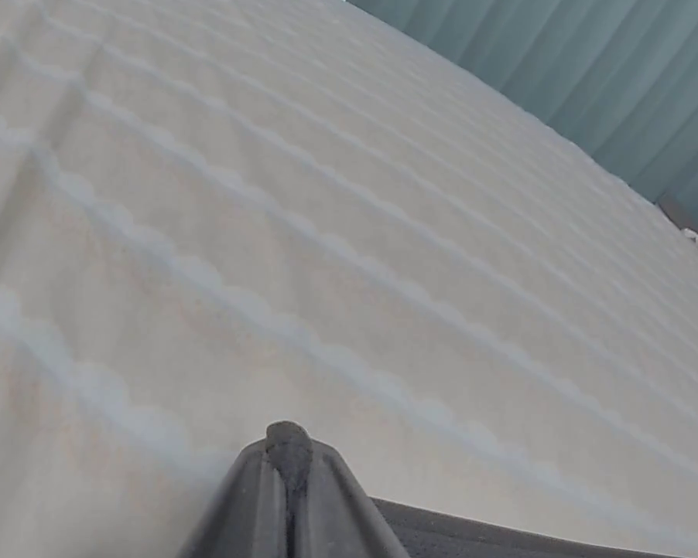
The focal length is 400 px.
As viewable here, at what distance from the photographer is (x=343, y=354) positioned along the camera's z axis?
204 millimetres

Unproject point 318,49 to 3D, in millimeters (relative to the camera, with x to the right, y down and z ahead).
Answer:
(-37, -326, 517)

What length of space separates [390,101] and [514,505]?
460 millimetres

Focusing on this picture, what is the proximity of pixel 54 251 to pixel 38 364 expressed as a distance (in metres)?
0.06

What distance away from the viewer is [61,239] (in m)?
0.16

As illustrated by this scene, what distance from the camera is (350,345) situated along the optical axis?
8.30 inches

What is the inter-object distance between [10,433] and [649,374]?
505 mm

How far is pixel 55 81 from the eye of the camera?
0.22m

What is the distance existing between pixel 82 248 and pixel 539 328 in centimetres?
32.0

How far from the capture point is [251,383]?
0.17 meters

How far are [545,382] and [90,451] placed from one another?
276mm

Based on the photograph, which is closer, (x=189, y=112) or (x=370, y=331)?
(x=370, y=331)

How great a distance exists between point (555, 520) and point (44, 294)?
0.28m

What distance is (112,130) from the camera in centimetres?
22.0

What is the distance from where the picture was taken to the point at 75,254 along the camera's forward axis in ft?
0.52

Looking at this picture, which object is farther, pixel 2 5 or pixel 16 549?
pixel 2 5

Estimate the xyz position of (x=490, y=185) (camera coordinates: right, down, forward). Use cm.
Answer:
(16.8, -10.7, 46.0)

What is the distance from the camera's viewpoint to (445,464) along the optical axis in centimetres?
19.2

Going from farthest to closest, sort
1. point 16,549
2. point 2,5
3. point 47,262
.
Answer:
point 2,5
point 47,262
point 16,549

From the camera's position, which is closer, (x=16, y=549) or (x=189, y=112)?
(x=16, y=549)

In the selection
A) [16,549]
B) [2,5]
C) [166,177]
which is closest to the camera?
[16,549]

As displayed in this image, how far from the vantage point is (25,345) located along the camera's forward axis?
12.5 cm

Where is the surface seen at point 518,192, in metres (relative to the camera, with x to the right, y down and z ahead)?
(0.219, -0.107, 0.498)
